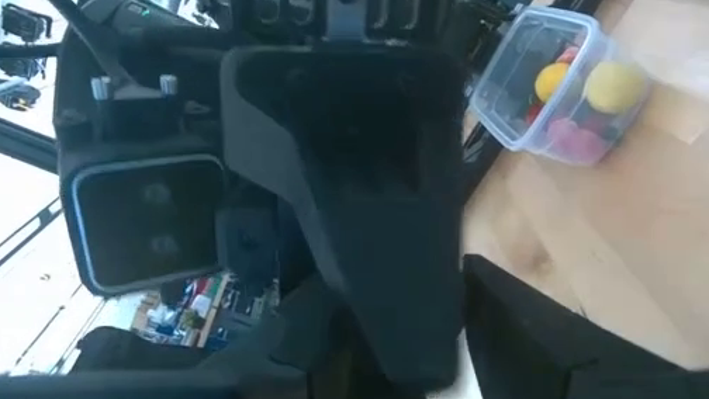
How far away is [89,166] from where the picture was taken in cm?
13.9

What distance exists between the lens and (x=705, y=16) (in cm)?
34.6

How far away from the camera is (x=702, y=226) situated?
28.3cm

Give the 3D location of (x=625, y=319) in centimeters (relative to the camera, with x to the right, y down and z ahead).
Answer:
(19.1, 8.5, 31.2)

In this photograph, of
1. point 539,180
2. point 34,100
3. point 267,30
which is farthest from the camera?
point 34,100

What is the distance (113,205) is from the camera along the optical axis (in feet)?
0.474

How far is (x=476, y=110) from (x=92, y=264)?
0.411 meters

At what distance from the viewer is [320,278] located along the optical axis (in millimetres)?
86

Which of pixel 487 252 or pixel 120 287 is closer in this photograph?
pixel 120 287

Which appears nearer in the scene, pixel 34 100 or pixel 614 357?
pixel 614 357

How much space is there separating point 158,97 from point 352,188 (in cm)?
9.8

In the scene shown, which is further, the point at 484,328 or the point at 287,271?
the point at 287,271

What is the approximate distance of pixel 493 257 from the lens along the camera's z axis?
20.07 inches

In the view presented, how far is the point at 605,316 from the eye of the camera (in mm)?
329

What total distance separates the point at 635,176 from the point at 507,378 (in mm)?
343

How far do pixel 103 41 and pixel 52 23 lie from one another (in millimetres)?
3129

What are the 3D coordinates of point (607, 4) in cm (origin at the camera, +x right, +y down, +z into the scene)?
(27.7, -21.3, 48.5)

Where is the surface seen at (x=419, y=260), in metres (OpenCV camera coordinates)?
(0.012, 0.011, 0.083)

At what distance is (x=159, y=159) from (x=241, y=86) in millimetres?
54

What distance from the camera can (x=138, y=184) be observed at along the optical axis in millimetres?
146

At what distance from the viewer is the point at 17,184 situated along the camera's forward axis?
2.943 m

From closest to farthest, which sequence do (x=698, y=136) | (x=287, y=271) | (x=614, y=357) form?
(x=614, y=357) → (x=287, y=271) → (x=698, y=136)

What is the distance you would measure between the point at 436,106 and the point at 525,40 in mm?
444
